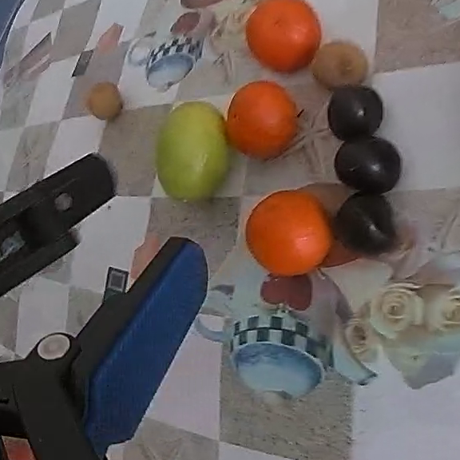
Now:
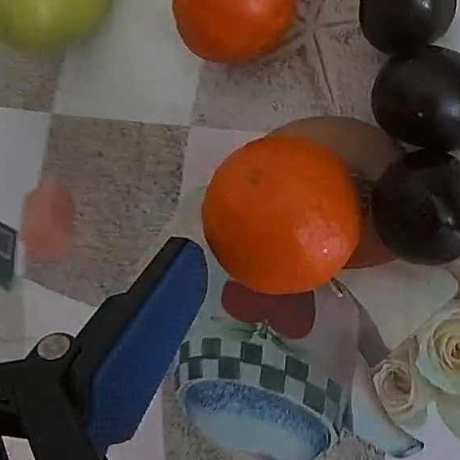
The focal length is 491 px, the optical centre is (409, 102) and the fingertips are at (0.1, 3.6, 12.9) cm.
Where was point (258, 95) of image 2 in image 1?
[280, 175]
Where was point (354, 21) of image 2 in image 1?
[328, 127]
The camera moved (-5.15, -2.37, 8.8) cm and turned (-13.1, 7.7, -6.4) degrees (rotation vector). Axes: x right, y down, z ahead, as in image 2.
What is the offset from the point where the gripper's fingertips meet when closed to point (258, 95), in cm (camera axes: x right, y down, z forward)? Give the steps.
Same point in image 1: (280, 175)
Lens distortion: small
Corrected for the turn = (280, 175) rotated by (13.1, -7.7, 6.4) degrees = (206, 44)
Disparity in x = 206 - 258 = -52 px
Pixels from centre = 206 - 409 = -203 px
Depth = (focal length · move right - pixels from centre · move ahead) / disparity = (491 · (-5.15) - (-203) · 8.8) / (-52) = (-2528.65 - (-1786.4)) / (-52) = -742.25 / (-52) = 14.3 cm
Right of the camera = (x - centre x) · depth / focal length = (258 - 409) · 14.3 / 491 = -4.4 cm
Down from the camera = (y - centre y) · depth / focal length = (95 - 102) · 14.3 / 491 = -0.2 cm
Offset = (right, down, depth) - fingertips = (-4.4, -0.2, 14.3) - (0.1, 3.6, 12.9) = (-4.5, -3.8, 1.4) cm
If I closed now, would that point be between the fingertips? no
